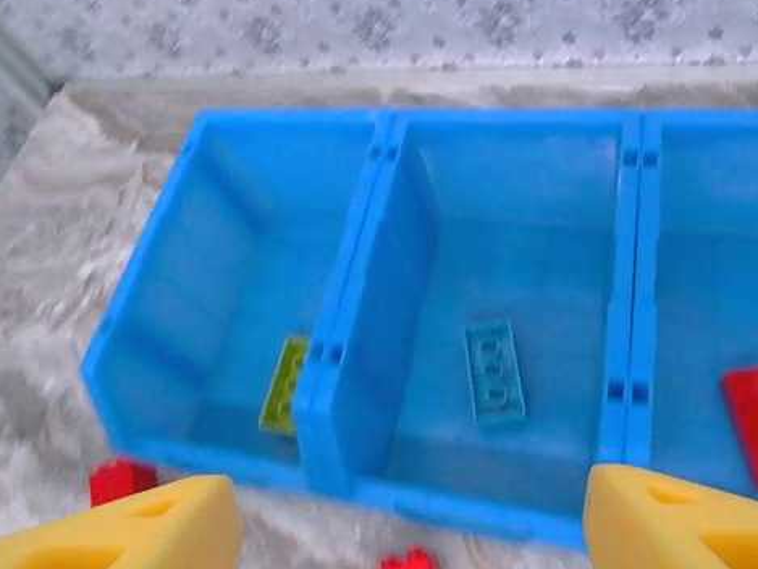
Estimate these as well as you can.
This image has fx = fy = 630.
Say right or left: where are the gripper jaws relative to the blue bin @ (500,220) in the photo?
left
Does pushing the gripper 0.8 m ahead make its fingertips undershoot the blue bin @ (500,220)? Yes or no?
no
